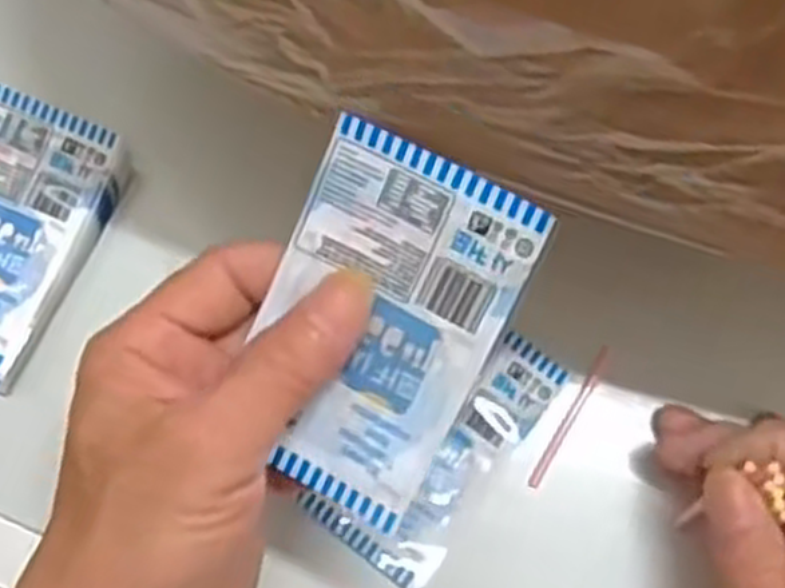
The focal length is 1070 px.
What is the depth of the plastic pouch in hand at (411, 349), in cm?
30.7
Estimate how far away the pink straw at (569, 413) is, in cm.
42.2
